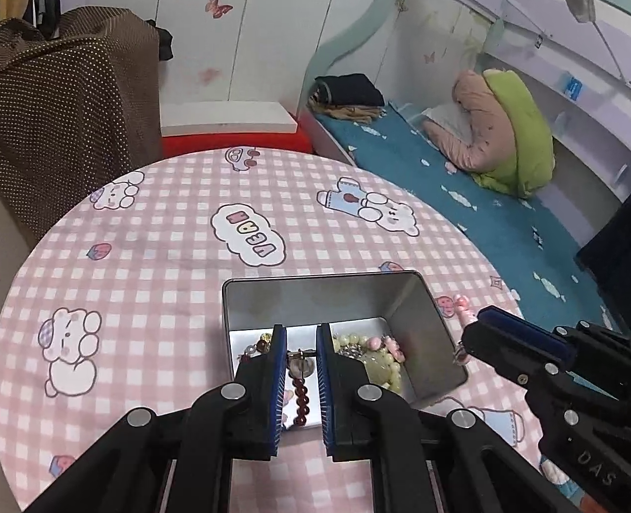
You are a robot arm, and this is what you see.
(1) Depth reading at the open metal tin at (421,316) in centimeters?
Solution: Looking through the camera, the open metal tin at (421,316) is about 22.0 cm away.
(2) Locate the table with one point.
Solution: (154,271)
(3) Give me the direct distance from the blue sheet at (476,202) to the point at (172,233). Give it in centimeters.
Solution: The straight-line distance between the blue sheet at (476,202) and the point at (172,233) is 119.7 cm.
